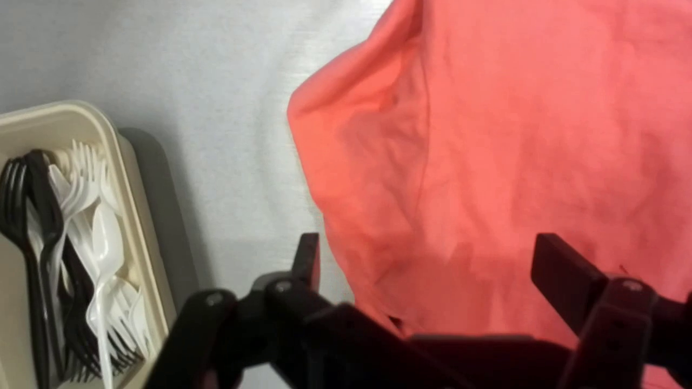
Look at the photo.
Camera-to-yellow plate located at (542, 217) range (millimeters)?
This image doesn't seem to have a yellow plate in it.

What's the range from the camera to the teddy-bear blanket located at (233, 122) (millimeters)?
The camera can't see the teddy-bear blanket from here.

At which pixel can you see the shirt, and how far away, in millimeters?
(519, 156), 199 millimetres

